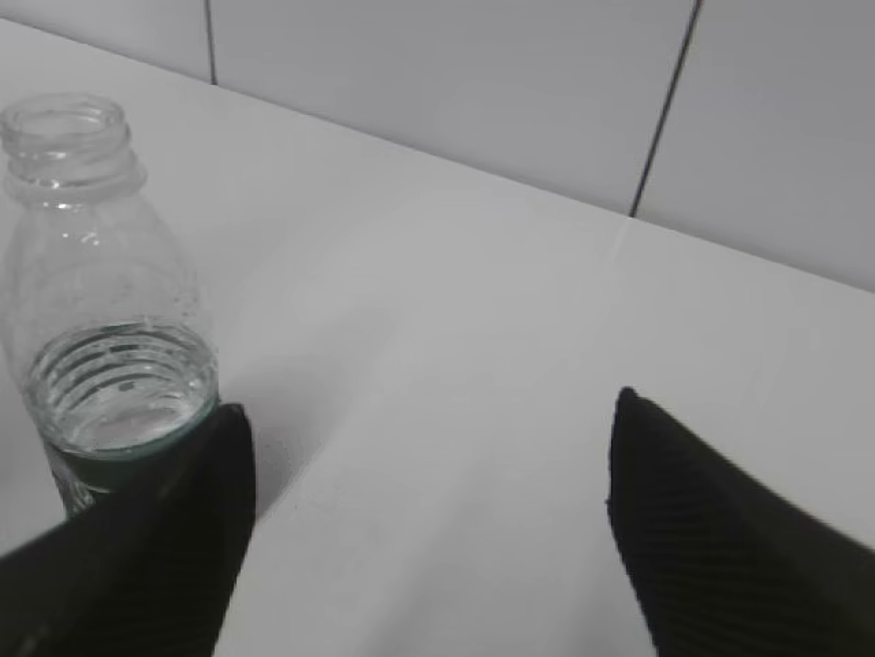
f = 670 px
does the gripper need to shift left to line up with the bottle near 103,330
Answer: Yep.
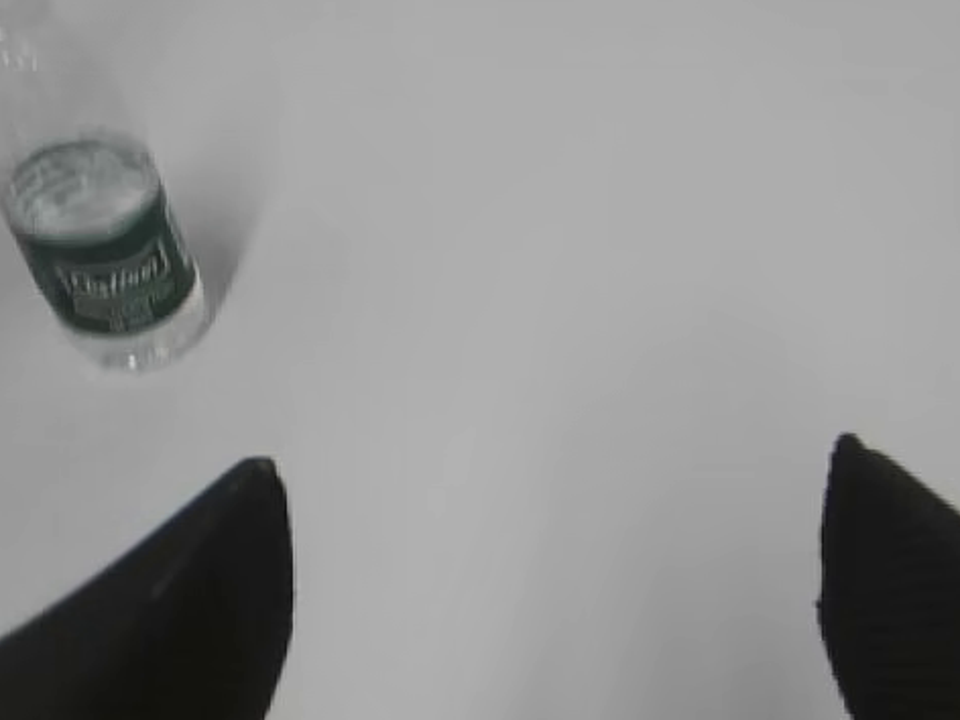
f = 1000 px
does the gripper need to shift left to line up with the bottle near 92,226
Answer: Yep.
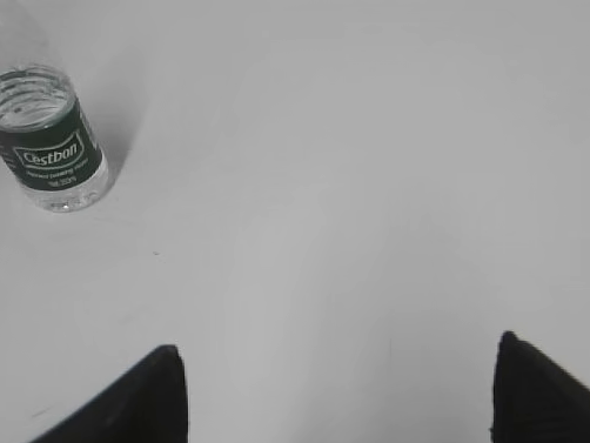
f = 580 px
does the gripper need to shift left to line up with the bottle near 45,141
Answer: Yep.
